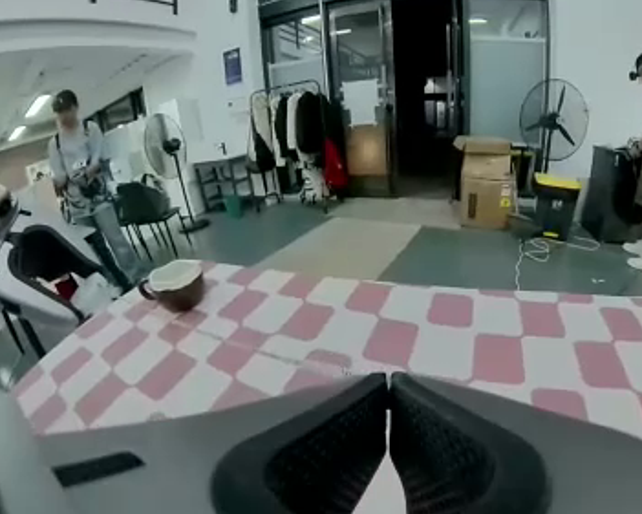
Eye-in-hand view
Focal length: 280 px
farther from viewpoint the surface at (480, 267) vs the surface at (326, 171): the surface at (326, 171)
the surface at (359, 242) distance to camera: 2.51 meters
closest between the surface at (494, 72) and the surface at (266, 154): the surface at (494, 72)
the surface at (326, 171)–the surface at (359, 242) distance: 1.19 meters
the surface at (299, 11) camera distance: 2.90 meters
